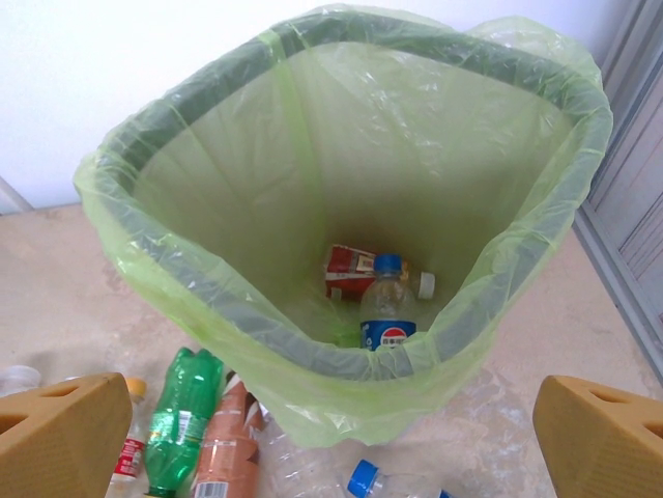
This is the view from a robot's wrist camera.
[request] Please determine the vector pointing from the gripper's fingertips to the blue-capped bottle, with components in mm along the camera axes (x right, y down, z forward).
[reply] (59, 25, 312)
